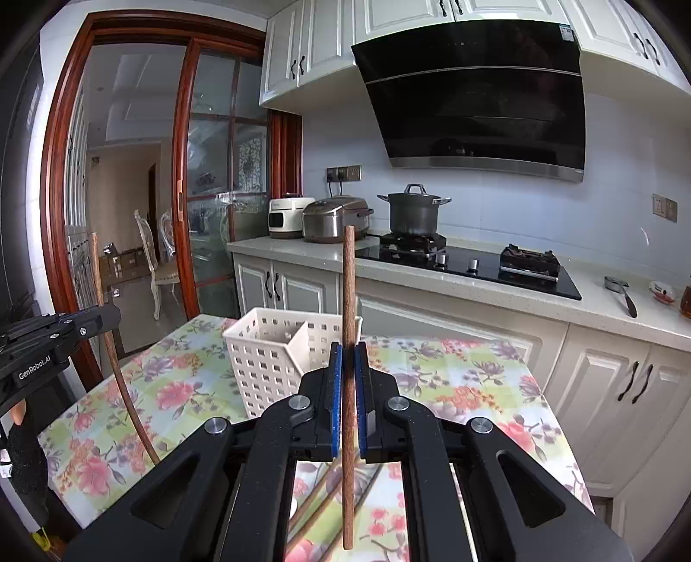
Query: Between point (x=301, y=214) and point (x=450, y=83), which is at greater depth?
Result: Point (x=301, y=214).
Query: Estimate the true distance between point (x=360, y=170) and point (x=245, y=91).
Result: Roughly 0.97 metres.
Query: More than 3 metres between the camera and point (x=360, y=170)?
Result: No.
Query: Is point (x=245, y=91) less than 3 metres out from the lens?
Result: Yes.
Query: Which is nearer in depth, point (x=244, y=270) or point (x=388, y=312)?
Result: Point (x=388, y=312).
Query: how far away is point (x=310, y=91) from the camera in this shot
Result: Roughly 1.14 metres.
